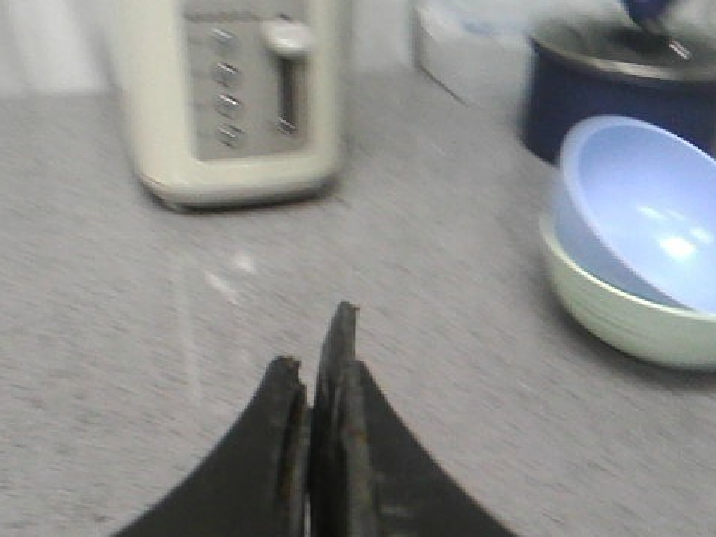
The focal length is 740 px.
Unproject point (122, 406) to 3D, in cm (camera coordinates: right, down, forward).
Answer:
(-11.7, 6.8, 36.4)

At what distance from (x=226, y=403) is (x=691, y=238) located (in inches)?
11.35

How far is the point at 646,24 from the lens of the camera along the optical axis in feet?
1.955

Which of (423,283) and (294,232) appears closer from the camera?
(423,283)

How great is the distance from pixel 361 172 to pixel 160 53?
0.197m

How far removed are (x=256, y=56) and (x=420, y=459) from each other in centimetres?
40.9

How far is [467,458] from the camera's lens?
34.9 centimetres

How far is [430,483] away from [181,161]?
17.20 inches

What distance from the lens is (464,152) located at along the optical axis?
0.632 m

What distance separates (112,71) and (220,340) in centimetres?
41.4

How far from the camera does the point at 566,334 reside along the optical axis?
431 millimetres

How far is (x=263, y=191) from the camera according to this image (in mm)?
517

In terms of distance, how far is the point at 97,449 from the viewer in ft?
1.117

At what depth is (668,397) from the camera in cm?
39.2

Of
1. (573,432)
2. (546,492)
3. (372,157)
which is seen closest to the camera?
(546,492)

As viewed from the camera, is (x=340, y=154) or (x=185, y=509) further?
(x=340, y=154)

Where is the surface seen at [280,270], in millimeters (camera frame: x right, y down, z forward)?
(-50, 1, 471)

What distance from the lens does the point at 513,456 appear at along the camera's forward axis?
35.2 centimetres

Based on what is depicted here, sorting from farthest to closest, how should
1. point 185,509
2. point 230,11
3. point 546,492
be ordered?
point 230,11, point 546,492, point 185,509

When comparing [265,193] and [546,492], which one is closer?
[546,492]

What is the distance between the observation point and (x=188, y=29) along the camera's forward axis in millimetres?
442

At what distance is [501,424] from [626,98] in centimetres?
30.4

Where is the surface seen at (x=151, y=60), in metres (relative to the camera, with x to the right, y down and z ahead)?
(-0.130, -0.130, 0.456)
